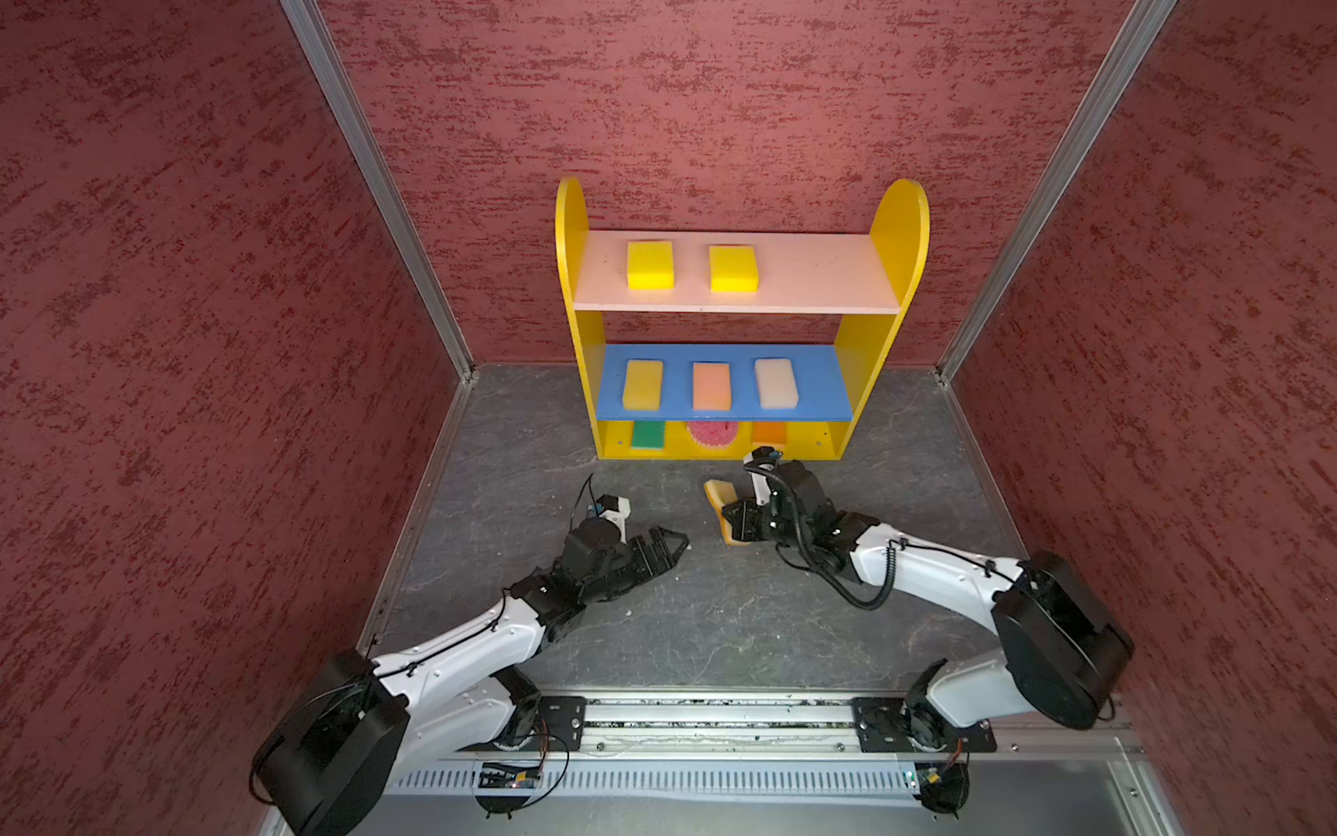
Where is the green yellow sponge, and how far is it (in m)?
(647, 435), 1.071 m
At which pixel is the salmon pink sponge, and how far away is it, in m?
(712, 381), 0.983 m
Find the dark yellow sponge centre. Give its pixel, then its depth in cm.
(643, 388), 98.0 cm
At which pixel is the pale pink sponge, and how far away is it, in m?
(777, 382), 0.991 m
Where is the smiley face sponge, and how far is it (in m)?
(708, 435), 1.048 m
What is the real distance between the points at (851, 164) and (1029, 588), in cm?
73.0
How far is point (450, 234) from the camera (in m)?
1.001
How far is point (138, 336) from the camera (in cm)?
51.9
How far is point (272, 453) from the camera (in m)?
0.686
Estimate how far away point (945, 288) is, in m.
1.106
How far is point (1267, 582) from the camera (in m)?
0.586
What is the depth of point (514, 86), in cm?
79.7
